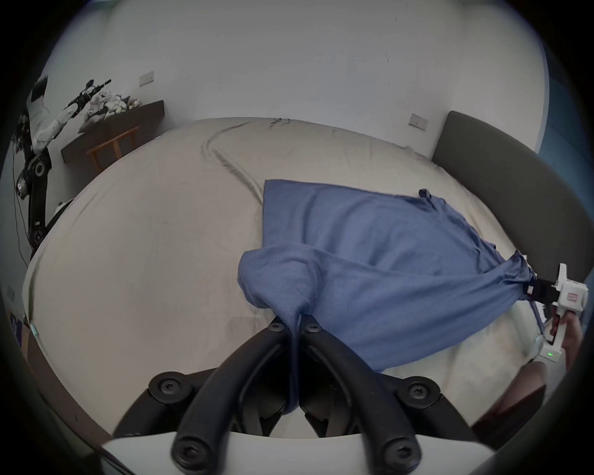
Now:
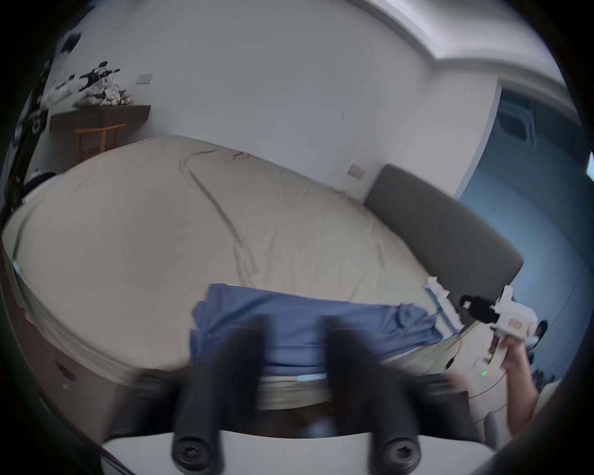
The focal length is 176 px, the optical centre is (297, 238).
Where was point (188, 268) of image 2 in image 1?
[205, 323]
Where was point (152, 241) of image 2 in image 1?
[151, 276]
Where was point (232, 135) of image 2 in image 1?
[263, 103]
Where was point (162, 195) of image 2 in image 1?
[173, 193]
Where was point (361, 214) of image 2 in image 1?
[436, 173]
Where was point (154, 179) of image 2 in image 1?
[166, 174]
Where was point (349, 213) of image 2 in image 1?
[425, 174]
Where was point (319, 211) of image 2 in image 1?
[395, 175]
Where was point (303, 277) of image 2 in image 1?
hidden
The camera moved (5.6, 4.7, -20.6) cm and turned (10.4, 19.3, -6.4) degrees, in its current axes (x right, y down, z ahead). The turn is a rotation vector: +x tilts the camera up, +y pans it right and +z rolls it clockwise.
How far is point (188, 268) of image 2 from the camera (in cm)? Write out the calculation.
Same point in image 1: (205, 323)
Lens distortion: too large to triangulate
Depth ≈ 31.2 cm
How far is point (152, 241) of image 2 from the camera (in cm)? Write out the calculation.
Same point in image 1: (151, 276)
Lens distortion: too large to triangulate
Depth ≈ 30.8 cm
